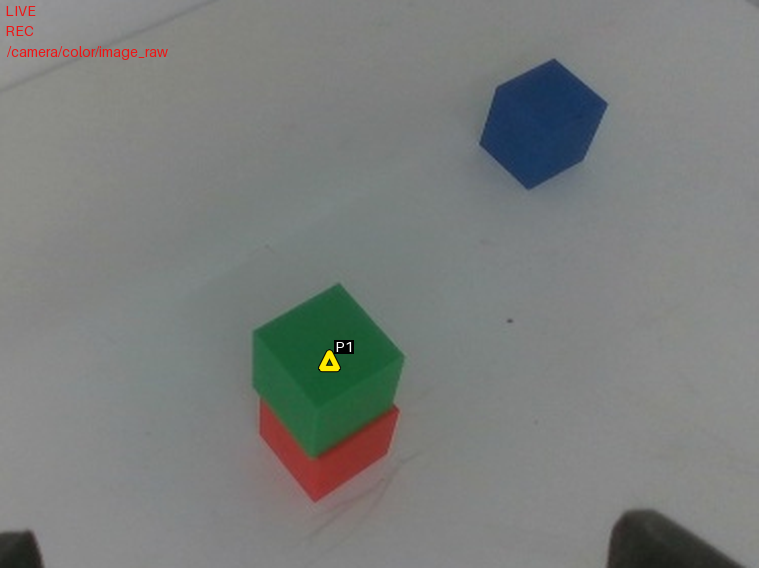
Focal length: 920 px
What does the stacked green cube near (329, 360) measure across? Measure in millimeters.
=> Approx. 65 millimetres.
